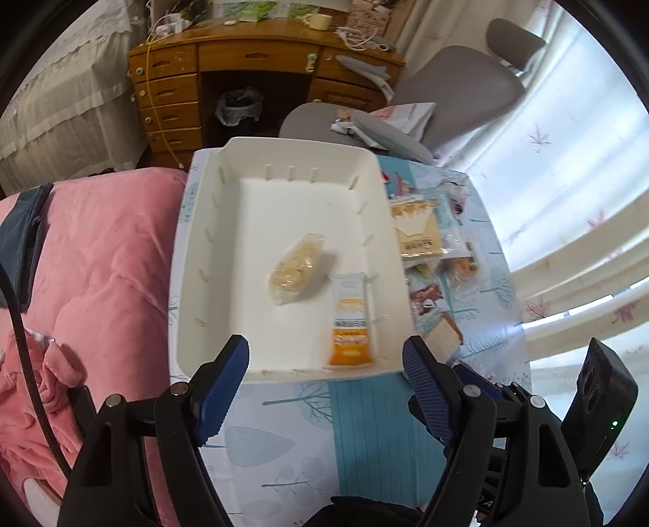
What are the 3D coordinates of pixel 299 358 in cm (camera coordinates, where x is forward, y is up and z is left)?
(30.6, -10.7, 3.0)

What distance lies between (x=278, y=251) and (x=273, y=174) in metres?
0.14

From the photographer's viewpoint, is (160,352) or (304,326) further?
(160,352)

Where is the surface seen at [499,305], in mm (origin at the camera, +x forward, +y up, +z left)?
(420, -63, -362)

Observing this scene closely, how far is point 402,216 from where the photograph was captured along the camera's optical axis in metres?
0.36

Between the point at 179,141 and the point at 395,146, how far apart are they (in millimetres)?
1115

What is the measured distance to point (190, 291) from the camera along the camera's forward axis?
24.4 centimetres

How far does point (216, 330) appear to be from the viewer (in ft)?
0.96

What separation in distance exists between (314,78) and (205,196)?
2.906 ft

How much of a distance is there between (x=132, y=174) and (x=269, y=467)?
0.70 metres

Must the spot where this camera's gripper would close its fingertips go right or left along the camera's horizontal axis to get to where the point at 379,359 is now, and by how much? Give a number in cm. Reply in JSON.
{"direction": "right", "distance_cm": 7.3}

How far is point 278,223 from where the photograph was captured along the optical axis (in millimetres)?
370

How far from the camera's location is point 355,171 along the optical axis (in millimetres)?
389

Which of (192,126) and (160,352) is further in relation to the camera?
(192,126)

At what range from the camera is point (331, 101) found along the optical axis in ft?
3.01

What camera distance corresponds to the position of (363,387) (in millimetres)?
310

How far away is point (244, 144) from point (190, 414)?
355 mm

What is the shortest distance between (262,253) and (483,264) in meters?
0.43

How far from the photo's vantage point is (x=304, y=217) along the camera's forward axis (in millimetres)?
383

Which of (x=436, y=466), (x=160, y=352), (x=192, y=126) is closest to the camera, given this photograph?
(x=436, y=466)

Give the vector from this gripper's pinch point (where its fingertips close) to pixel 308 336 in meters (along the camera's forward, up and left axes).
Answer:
(0.189, -0.045, 0.020)

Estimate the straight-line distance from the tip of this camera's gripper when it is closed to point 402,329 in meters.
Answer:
0.17

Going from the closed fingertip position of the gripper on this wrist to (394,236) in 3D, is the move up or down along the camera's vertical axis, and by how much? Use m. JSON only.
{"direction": "up", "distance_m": 0.083}

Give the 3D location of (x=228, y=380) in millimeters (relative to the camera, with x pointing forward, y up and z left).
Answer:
(89, -42, 38)

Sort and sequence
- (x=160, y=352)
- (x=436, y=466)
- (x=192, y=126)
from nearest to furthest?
(x=436, y=466)
(x=160, y=352)
(x=192, y=126)

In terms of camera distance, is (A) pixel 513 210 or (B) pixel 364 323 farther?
(A) pixel 513 210

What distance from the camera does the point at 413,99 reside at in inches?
26.37
